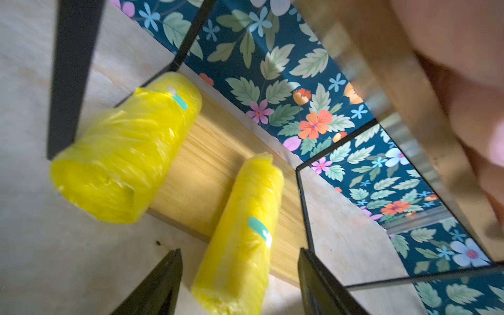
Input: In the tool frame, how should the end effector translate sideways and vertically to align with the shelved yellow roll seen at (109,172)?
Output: Move 2.7 inches to the left and 1.7 inches up.
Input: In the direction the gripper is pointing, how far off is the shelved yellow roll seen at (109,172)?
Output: Around 0.6 inches to go.
